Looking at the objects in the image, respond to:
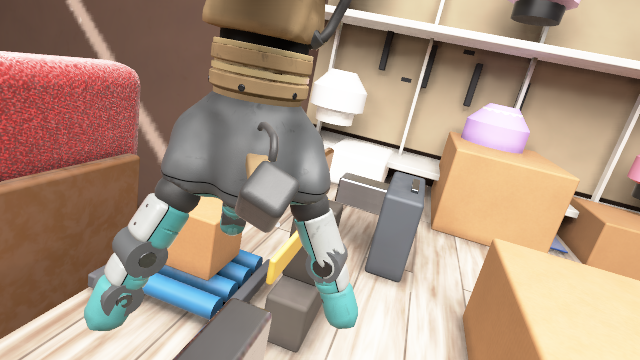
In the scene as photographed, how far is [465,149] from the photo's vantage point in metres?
1.299

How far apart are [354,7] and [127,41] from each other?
149.2 centimetres

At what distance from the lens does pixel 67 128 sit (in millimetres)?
780

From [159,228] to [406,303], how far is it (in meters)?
0.799

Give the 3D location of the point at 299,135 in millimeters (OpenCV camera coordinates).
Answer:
(-12, -26, 217)

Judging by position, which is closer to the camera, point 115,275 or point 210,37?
point 115,275

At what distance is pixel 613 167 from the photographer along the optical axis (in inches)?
63.09

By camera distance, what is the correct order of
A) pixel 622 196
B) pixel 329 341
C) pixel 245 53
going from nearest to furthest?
pixel 245 53 → pixel 329 341 → pixel 622 196

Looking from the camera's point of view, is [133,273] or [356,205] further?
[356,205]

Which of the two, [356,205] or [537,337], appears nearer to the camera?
[537,337]

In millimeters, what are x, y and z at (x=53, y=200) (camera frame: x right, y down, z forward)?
(-548, 42, 750)

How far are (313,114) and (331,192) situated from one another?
0.621m

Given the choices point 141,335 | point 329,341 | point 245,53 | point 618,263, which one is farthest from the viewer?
point 618,263

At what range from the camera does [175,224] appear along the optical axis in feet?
0.663

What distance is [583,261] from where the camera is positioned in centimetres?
136.7

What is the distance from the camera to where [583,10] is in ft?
5.107

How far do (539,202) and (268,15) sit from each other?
1.325m

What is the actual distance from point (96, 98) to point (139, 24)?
5.767ft

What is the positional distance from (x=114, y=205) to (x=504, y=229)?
48.82 inches

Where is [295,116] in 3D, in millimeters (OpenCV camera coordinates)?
(-14, -37, 213)

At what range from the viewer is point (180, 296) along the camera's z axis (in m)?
0.682

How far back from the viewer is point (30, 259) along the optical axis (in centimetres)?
73.8

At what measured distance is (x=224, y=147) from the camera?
193mm
